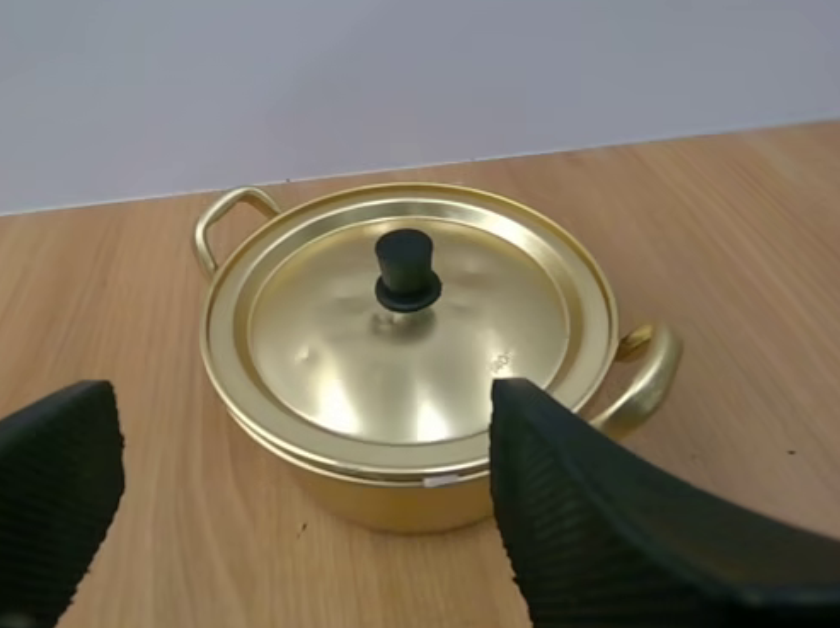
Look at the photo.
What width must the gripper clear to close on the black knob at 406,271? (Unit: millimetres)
21 mm
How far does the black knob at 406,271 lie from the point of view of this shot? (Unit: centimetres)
25.8 cm
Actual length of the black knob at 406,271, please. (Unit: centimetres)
3.3 cm
